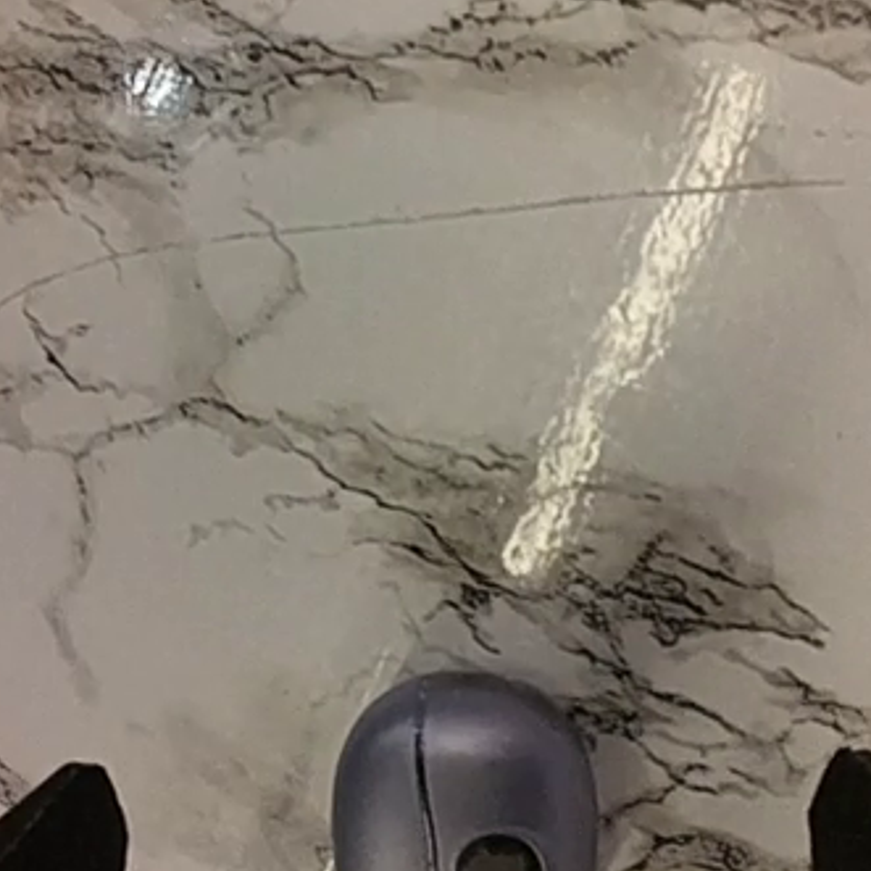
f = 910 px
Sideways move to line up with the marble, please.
right by 3.7 cm
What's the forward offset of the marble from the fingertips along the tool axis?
around 10.0 cm
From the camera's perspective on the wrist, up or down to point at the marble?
up
